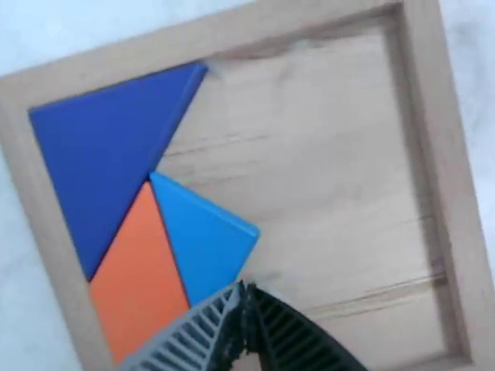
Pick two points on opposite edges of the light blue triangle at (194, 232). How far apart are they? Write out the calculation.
Real size ≈ 1.8 cm
Edges: (170, 240), (240, 219)
Apparent size = √((240 − 170)² + (240 − 219)²) = 73 px
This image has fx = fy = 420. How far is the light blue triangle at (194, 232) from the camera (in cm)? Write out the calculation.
Depth = focal length × real size ÷ apparent size = 420 × 1.8 ÷ 73 = 10.4 cm
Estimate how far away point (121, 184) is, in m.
0.10
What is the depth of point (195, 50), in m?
0.10
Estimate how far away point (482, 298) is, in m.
0.11
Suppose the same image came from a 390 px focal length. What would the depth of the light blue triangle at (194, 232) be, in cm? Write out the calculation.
Depth = focal length × real size ÷ apparent size = 390 × 1.8 ÷ 73 = 9.6 cm
